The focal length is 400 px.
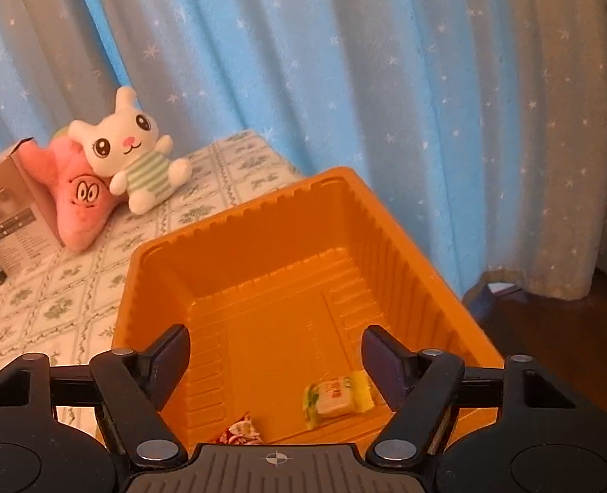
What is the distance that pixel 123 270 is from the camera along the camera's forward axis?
1.518 feet

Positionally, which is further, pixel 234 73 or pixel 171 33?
pixel 234 73

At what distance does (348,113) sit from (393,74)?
13.6 cm

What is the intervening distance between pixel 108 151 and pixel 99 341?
0.30 meters

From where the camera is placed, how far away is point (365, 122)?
0.84 meters

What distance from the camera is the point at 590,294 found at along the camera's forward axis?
1072mm

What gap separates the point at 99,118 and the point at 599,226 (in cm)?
126.1

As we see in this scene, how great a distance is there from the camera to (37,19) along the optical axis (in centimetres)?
57.3

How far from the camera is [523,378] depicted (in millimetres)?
78

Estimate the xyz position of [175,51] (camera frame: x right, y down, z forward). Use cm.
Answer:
(-23.5, -36.4, 67.0)

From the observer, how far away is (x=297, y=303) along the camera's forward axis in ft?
1.12

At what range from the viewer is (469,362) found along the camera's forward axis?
0.18 m

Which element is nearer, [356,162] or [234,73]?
[234,73]

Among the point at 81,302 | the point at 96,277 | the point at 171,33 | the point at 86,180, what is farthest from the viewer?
the point at 171,33

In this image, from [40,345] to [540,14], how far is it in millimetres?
1082

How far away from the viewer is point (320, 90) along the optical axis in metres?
0.80

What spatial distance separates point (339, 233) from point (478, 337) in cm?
20.9

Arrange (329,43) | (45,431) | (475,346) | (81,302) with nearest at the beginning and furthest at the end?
1. (45,431)
2. (475,346)
3. (81,302)
4. (329,43)

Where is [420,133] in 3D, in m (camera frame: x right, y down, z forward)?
(0.250, -0.236, 0.818)

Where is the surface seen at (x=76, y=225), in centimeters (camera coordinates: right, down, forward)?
(-33.5, -3.0, 53.8)

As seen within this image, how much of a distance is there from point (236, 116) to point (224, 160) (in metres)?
0.18

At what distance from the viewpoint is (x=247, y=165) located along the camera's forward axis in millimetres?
604
